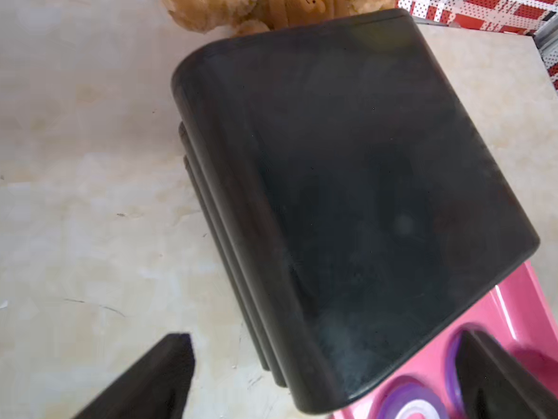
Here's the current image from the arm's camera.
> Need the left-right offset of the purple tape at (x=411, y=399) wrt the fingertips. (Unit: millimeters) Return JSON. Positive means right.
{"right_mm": 57}
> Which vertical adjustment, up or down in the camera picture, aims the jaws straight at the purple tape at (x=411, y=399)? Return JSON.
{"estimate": "down"}
